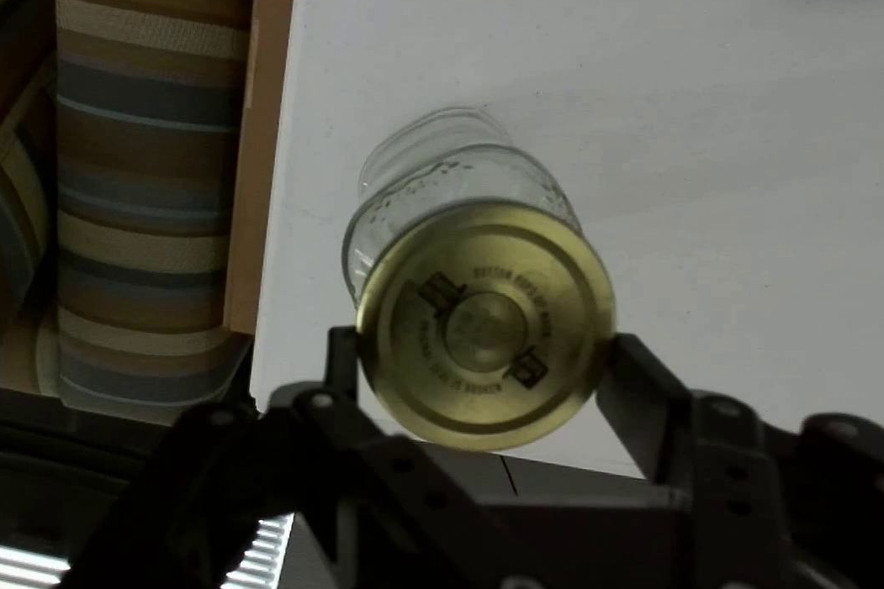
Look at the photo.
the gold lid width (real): 6.6 cm
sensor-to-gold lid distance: 15.8 cm
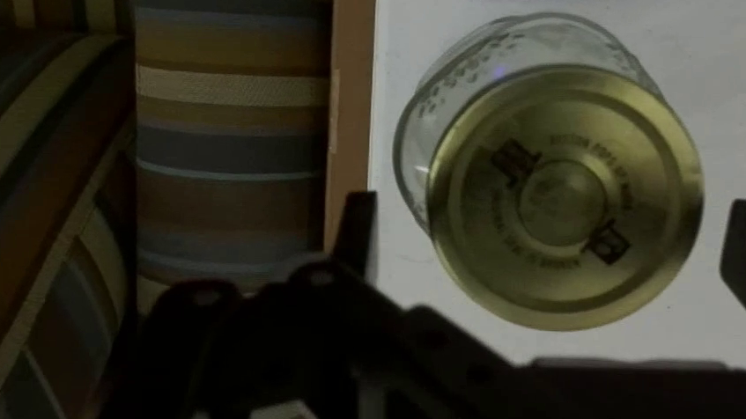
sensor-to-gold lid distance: 15.6 cm
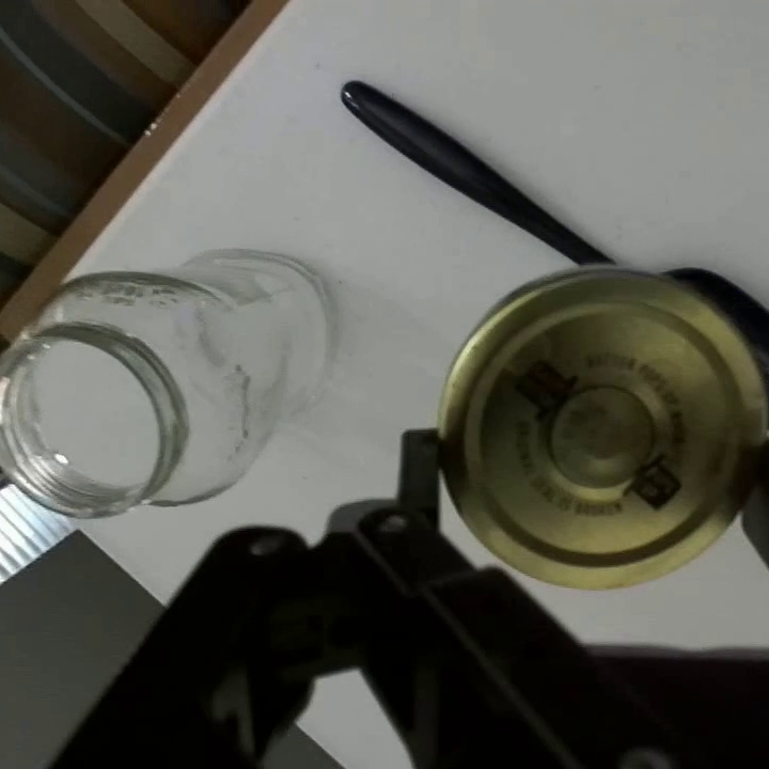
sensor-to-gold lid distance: 16.0 cm
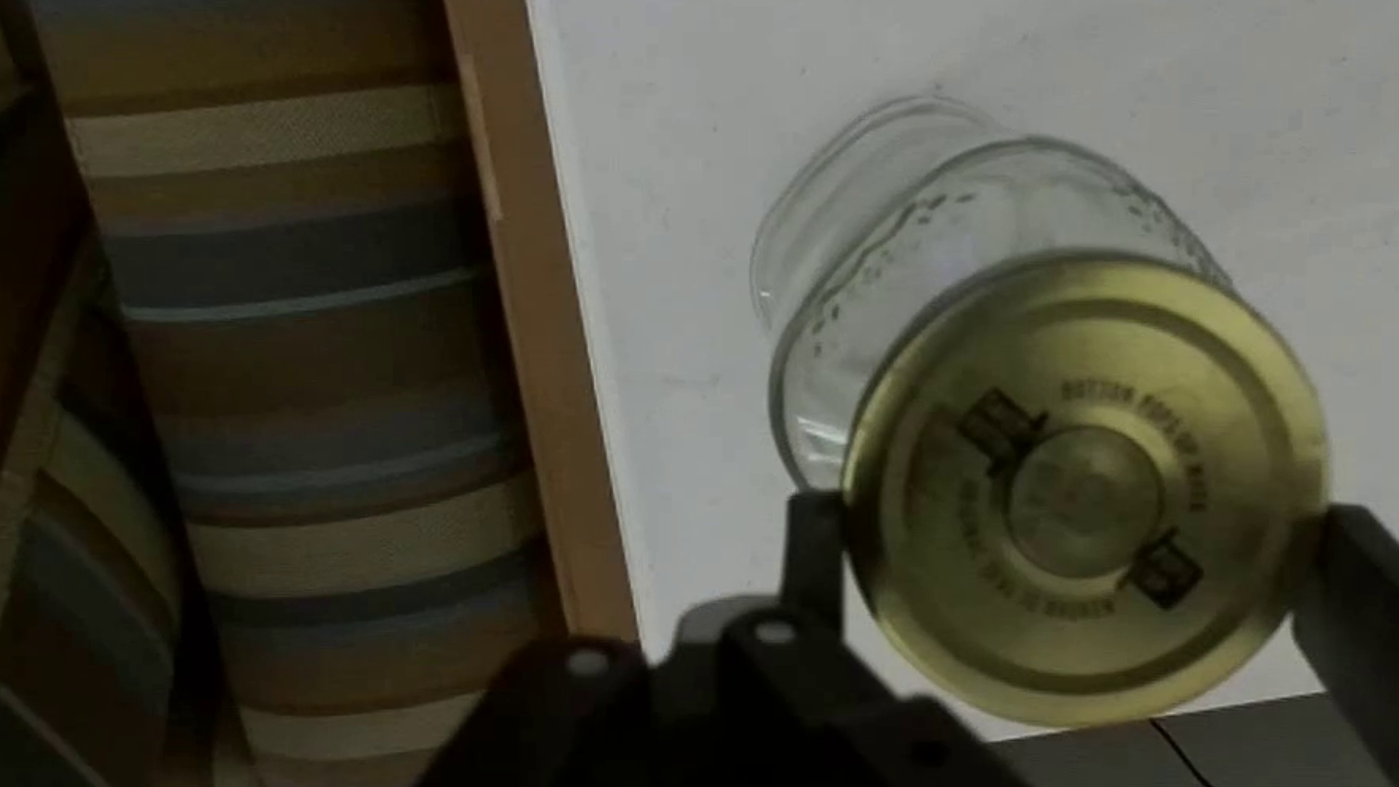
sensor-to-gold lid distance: 15.5 cm
